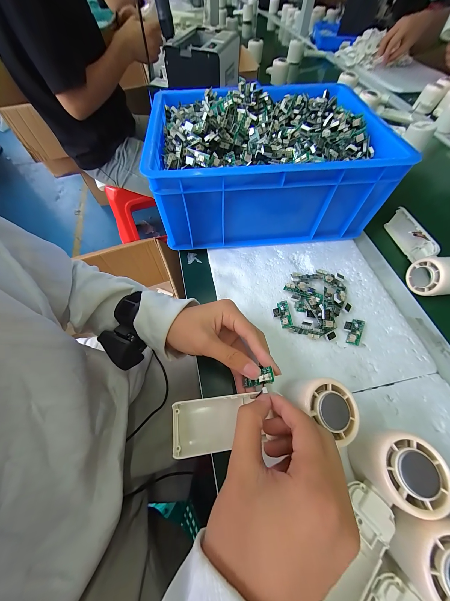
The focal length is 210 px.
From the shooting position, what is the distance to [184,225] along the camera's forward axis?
31.5cm

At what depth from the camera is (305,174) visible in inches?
9.64

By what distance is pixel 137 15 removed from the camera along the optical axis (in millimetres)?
530

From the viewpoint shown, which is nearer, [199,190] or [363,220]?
[199,190]

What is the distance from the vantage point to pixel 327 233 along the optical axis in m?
0.350

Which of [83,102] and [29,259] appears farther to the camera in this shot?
[83,102]

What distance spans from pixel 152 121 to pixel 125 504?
21.08 inches

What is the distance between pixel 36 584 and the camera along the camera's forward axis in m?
0.172

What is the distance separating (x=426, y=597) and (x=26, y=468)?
329 millimetres

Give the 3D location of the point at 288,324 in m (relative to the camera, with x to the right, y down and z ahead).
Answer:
(0.085, 0.032, 0.275)

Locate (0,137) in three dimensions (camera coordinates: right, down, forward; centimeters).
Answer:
(-184.6, -134.1, 169.4)

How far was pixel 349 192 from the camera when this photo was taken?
0.294 m

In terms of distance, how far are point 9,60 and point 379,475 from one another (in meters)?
1.083

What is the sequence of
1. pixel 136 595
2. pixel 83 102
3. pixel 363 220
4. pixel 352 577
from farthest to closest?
pixel 83 102
pixel 363 220
pixel 136 595
pixel 352 577

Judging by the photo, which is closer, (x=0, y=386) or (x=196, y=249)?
(x=0, y=386)

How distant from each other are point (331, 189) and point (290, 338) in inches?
7.96

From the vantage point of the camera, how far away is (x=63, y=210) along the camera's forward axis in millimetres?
1437

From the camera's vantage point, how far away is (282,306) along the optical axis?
0.285 metres

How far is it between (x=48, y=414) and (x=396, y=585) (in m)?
0.317

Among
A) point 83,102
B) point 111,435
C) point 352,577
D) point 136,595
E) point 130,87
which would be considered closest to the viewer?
point 352,577

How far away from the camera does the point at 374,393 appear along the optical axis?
24.2cm

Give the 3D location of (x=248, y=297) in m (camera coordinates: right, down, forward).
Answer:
(0.034, -0.004, 0.302)

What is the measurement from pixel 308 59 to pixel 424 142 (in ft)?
2.260
